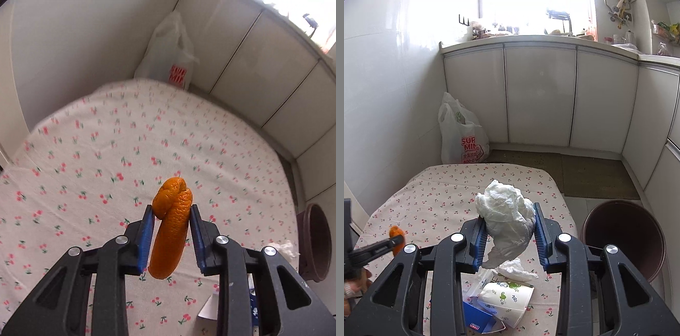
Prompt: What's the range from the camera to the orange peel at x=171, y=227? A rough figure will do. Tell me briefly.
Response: Estimated at 100mm.

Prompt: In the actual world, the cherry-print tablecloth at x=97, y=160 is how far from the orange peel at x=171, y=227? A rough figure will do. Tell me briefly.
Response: Just about 165mm.

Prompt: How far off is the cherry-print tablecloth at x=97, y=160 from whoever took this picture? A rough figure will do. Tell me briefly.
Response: Depth: 217mm.

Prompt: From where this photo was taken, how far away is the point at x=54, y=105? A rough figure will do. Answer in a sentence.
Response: That's 333mm.

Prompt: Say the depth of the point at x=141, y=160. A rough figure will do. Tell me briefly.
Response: Close to 242mm.

